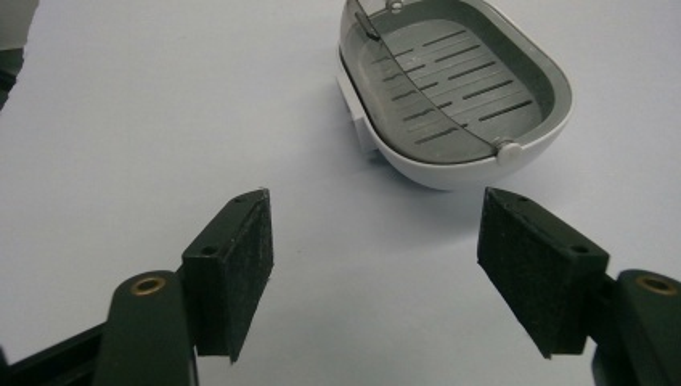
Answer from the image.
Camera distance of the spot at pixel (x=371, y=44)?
20.0cm

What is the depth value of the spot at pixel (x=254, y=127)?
20.4cm

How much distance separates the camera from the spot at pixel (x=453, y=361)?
13.1cm

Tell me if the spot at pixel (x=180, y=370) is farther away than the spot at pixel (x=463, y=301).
no

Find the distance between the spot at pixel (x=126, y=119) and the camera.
20.5cm

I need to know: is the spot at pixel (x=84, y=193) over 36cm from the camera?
no

